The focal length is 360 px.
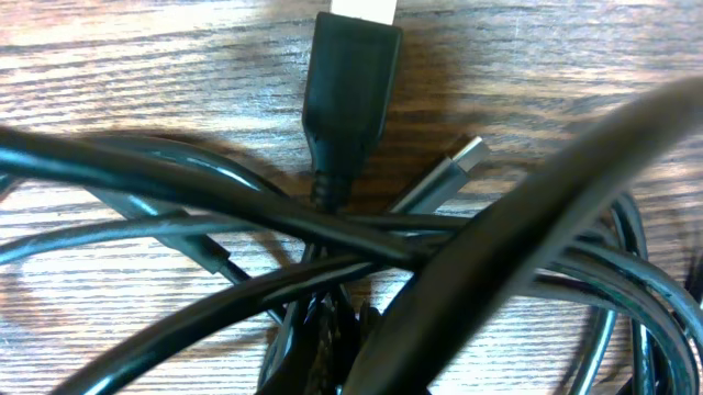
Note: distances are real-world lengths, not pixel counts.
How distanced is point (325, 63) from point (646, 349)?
0.111 meters

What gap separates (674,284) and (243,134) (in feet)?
0.351

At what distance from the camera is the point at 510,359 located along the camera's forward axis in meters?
0.108

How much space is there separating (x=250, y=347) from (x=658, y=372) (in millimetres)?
116

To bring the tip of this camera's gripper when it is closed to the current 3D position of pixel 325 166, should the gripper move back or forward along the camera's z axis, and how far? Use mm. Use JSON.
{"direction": "back", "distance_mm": 20}

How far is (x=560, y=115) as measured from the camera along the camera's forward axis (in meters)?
0.078

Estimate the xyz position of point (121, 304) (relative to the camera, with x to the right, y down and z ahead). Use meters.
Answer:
(-0.069, 0.032, 0.105)

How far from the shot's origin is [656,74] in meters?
0.074

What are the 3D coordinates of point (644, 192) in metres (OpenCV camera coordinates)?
(0.070, -0.001, 0.085)

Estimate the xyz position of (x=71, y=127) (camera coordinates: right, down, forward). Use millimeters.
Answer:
(-67, -17, 84)

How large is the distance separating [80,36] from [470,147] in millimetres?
88

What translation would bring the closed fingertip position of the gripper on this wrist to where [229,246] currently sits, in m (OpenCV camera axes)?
(-0.032, -0.021, 0.000)

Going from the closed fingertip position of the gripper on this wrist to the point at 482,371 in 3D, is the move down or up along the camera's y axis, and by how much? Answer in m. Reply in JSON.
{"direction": "down", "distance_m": 0.020}

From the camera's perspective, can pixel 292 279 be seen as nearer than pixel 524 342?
Yes

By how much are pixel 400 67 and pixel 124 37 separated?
0.194 feet

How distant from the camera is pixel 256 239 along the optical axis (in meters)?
0.094

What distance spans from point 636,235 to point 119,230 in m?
0.126

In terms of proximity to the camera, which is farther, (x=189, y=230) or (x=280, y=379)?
(x=189, y=230)

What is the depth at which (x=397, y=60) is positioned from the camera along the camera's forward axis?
6.7 cm

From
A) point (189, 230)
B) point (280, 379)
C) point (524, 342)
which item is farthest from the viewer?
point (524, 342)

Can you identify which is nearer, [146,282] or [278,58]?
[278,58]

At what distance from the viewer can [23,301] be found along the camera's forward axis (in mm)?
106

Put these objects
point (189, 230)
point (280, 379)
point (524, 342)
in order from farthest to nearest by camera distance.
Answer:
1. point (524, 342)
2. point (189, 230)
3. point (280, 379)

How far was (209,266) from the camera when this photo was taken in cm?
9.2

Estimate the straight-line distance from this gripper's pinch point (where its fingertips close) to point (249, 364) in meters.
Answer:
0.041

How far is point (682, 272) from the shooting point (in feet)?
0.305

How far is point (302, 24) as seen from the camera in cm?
7.3
